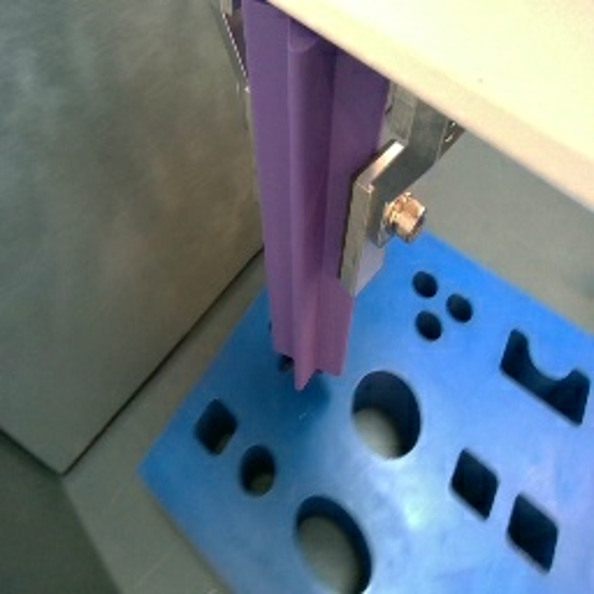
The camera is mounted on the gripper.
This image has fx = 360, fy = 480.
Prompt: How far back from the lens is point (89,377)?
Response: 0.261 meters.

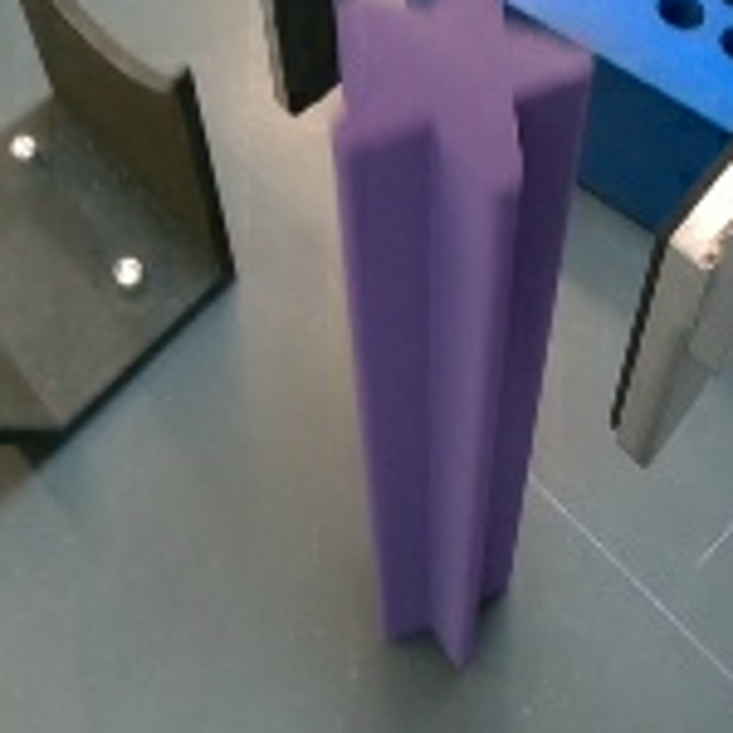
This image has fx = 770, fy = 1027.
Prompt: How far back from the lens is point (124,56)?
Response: 0.271 meters.

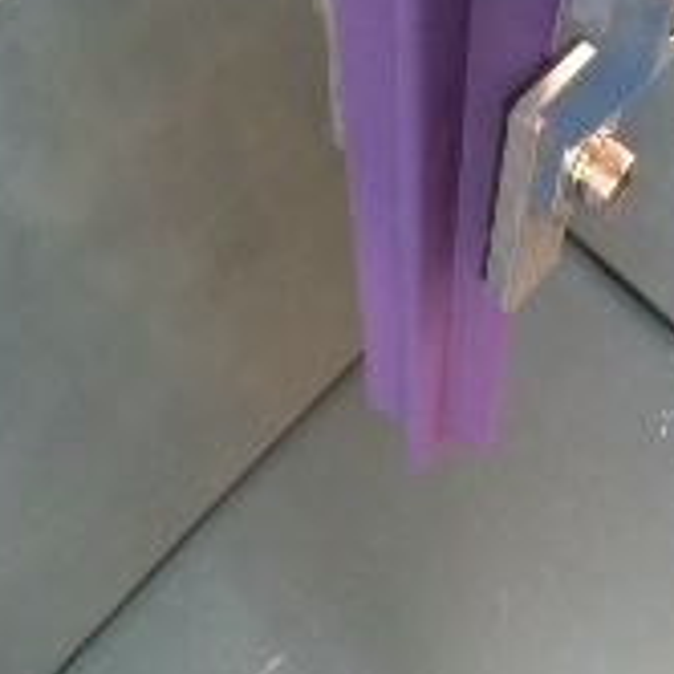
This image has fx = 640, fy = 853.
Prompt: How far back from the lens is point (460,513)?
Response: 0.342 meters.

